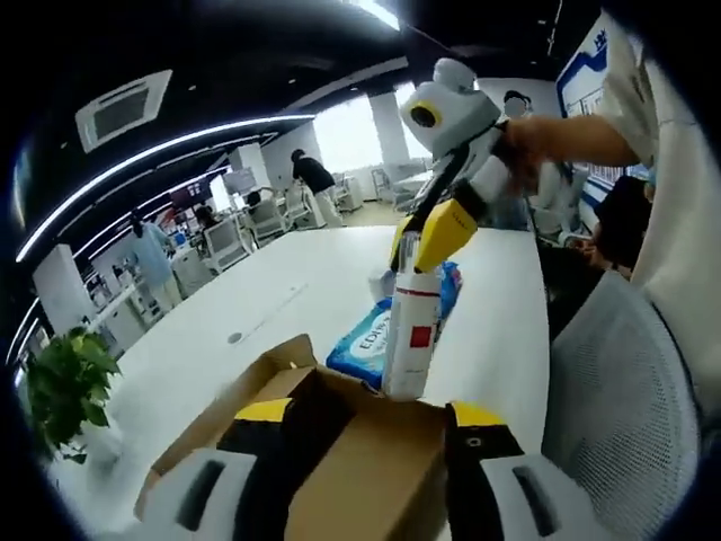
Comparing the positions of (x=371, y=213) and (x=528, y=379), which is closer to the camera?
(x=528, y=379)

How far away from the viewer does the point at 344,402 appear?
26.8 centimetres

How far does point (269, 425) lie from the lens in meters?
0.078

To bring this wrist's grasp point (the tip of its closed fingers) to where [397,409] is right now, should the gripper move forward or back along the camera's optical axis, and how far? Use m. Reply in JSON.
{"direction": "forward", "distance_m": 0.088}

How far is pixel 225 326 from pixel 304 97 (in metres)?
4.678

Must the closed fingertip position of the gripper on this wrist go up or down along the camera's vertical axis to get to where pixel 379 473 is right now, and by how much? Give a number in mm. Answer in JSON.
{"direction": "down", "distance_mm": 145}

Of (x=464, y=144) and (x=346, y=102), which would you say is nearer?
(x=464, y=144)

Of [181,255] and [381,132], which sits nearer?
[181,255]

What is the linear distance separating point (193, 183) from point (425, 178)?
283.9 cm

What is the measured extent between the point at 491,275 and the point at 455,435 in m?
0.478

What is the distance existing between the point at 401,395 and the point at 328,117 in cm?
553.5

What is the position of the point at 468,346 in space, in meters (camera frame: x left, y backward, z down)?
(-0.148, -0.338, 0.081)

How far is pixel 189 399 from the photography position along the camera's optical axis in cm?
33.5

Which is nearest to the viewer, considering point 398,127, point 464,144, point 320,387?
point 464,144

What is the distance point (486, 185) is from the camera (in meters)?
0.128

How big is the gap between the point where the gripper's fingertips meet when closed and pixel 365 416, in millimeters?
172

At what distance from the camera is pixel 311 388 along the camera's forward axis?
0.800 feet

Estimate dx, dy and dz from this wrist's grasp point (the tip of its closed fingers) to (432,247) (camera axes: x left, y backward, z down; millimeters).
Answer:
(-38, -11, -78)

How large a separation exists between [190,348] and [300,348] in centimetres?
44.8

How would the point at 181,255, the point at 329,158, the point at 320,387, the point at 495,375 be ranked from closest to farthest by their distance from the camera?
1. the point at 320,387
2. the point at 495,375
3. the point at 181,255
4. the point at 329,158

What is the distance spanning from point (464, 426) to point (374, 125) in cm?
495.4

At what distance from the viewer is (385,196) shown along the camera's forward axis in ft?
14.632

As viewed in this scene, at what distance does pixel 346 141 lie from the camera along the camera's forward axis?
419.0 centimetres

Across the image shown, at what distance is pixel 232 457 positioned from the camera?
0.054 meters

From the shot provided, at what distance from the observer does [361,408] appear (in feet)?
0.839

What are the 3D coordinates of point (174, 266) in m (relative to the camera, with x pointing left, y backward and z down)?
(2.296, -2.043, -0.318)

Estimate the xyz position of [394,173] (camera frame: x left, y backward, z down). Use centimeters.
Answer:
(-44.6, -413.8, -232.0)
